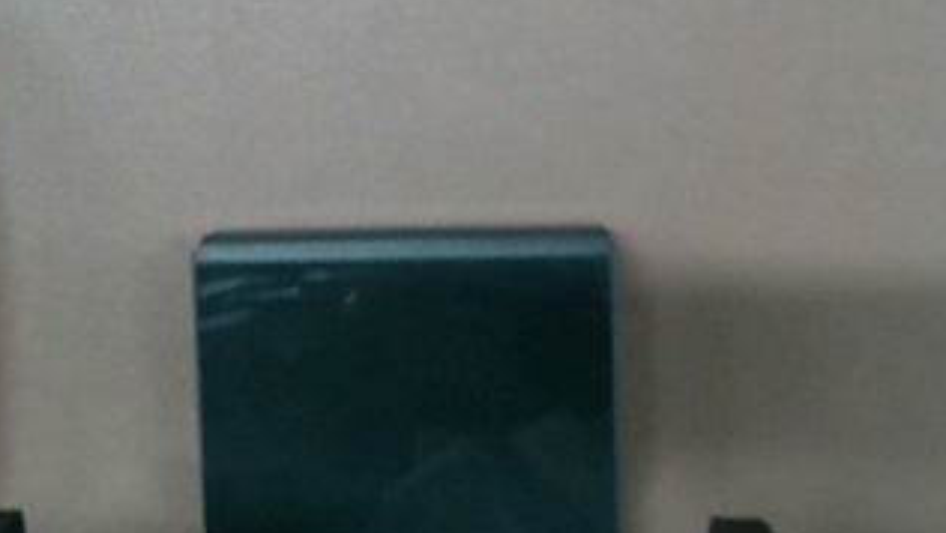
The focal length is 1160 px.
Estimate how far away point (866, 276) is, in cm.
20.6
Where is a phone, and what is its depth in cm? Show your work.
Pixel: (411, 468)
Opposite edges: (200, 476), (616, 470)
Apparent span = √((616 − 200)² + (476 − 470)²) = 416 px
Physical span ≈ 7.1 cm
Depth = focal length × physical span ÷ apparent span = 1160 × 7.1 ÷ 416 = 19.8 cm
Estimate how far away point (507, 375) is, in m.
0.195
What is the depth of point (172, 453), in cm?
21.3
